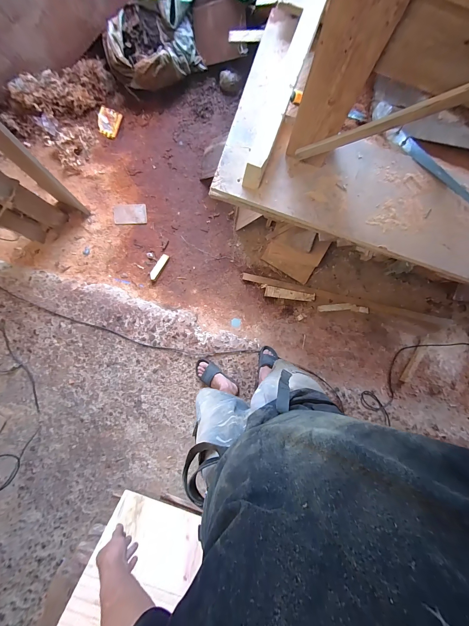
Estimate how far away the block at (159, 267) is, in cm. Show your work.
Endpoints: (167, 254), (150, 280)
True size ≈ 18.1 cm
Size in the image = √((167 - 150)² + (280 - 254)²) = 31 px
Focal length ≈ 250 px
Depth = focal length · true size / size in the image = 250 · 18.1 / 31 = 146.0 cm
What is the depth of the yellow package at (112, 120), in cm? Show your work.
Endpoints: (113, 109), (103, 135)
True size ≈ 16.0 cm
Size in the image = √((113 - 103)² + (135 - 109)²) = 28 px
Depth = focal length · true size / size in the image = 250 · 16.0 / 28 = 142.9 cm
